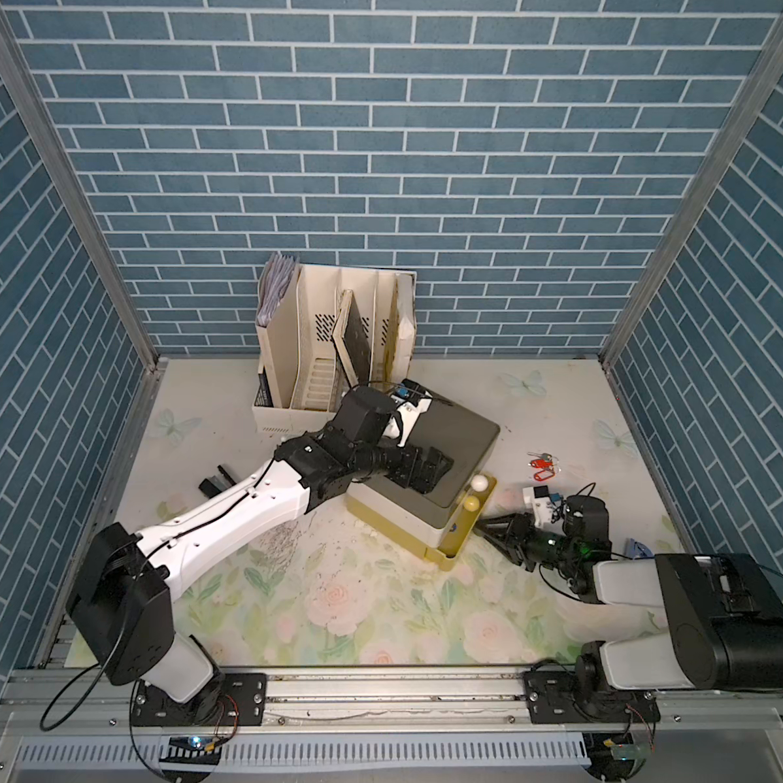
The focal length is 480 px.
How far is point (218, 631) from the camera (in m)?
0.825
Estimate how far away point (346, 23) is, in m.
0.732
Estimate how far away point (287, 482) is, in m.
0.539
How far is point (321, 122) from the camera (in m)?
0.838
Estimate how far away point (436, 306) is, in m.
1.147
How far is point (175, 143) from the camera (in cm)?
86.3
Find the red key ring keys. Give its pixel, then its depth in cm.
(544, 461), 104.9 cm
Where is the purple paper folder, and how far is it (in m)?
(278, 273), 0.965 m
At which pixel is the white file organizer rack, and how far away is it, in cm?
(333, 331), 99.3 cm
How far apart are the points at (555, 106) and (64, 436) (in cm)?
106.7
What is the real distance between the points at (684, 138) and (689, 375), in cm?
44.4
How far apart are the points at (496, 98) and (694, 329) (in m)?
0.589
